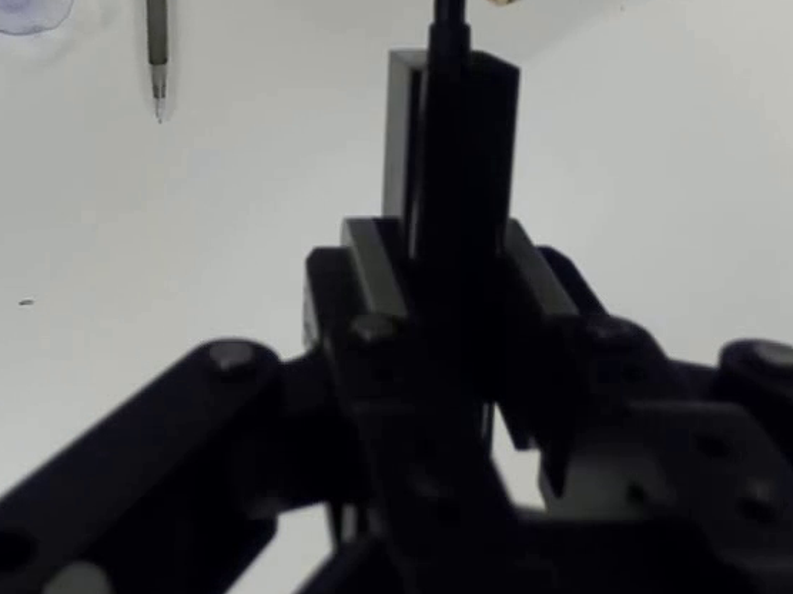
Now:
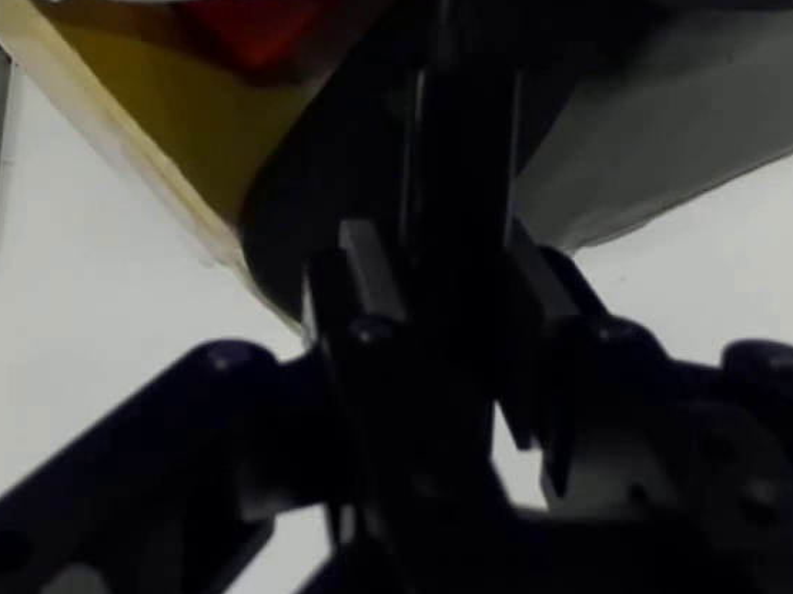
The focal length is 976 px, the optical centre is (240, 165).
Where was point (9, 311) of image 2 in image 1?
[196, 139]
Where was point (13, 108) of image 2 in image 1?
out of view
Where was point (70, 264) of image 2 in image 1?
[245, 76]
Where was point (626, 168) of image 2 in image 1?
out of view
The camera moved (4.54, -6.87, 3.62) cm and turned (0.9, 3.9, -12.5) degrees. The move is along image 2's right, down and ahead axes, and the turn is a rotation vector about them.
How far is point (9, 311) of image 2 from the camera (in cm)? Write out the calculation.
Same point in image 1: (196, 139)
Lens distortion: small
Without the rotation = (196, 139) rotated by (-0.9, -3.9, 12.5) degrees = (135, 138)
Disparity in y = 138 − 311 = -173 px
Pixels from centre = 138 − 165 = -27 px
Depth = (focal length × move down − pixels from centre × move ahead) / disparity = (976 × (-6.87) − (-27) × 3.62) / (-173) = (-6705.12 − (-97.74)) / (-173) = -6607.38 / (-173) = 38.2 cm
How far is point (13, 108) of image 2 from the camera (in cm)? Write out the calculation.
Same point in image 1: out of view, so can't triangulate
Depth by eye ≈ 32.8 cm
